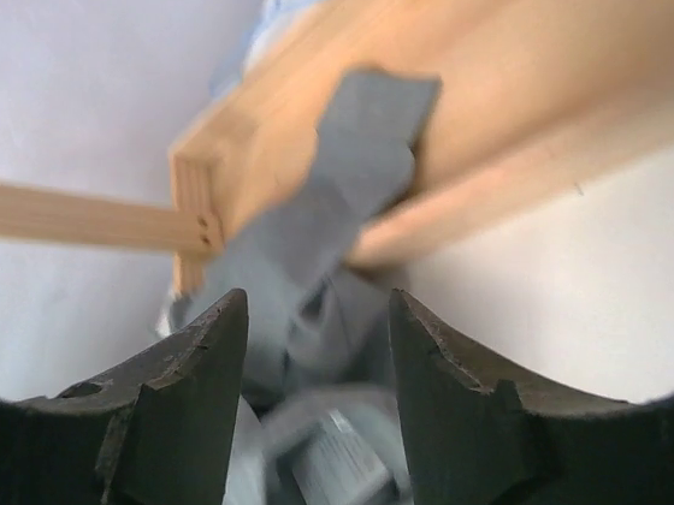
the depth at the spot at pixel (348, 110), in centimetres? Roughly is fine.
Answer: About 41 centimetres.
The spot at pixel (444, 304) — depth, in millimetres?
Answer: About 337 millimetres.
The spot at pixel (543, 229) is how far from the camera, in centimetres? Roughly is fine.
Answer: About 30 centimetres.
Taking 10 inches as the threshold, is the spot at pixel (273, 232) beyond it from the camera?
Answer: Yes.
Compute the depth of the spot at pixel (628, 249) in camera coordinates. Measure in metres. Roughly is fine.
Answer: About 0.26 metres.
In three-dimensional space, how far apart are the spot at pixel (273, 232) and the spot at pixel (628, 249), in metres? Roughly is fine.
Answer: About 0.23 metres.
